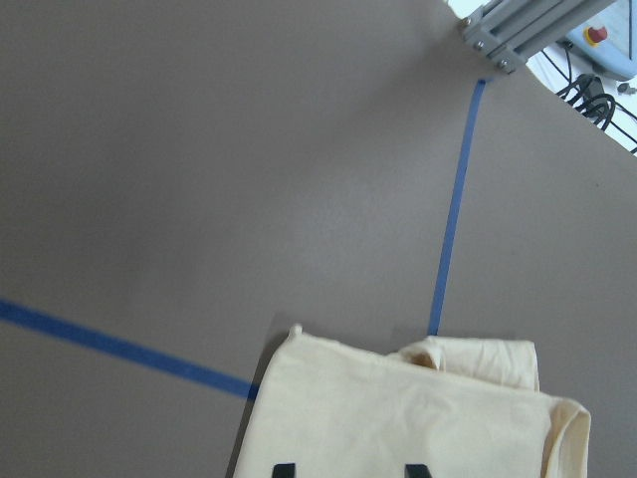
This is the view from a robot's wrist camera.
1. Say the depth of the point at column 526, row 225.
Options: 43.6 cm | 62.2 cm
43.6 cm
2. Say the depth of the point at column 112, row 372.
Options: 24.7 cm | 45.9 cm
24.7 cm
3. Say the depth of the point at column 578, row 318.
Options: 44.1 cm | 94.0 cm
44.1 cm
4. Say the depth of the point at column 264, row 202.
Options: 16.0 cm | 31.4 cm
31.4 cm
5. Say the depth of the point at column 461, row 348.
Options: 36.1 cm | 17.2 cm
36.1 cm
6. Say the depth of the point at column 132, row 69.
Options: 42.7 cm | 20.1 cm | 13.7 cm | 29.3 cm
29.3 cm
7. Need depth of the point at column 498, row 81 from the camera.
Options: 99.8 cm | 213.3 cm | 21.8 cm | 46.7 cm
46.7 cm
